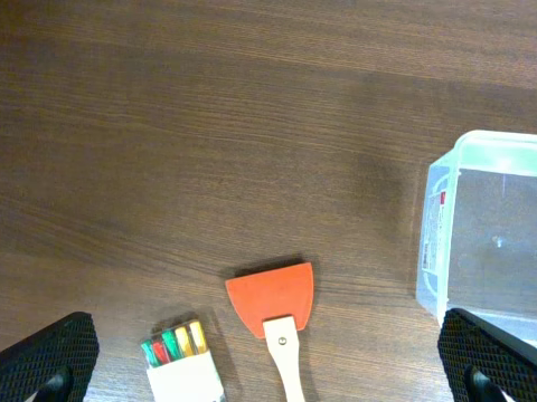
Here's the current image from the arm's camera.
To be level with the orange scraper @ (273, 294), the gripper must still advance 0.247 m.
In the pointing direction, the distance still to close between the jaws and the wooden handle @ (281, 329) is 0.225 m.
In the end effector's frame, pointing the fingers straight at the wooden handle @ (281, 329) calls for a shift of 0.011 m to the right and 0.229 m down.
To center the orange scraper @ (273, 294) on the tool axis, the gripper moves 0.003 m to the right and 0.198 m down.
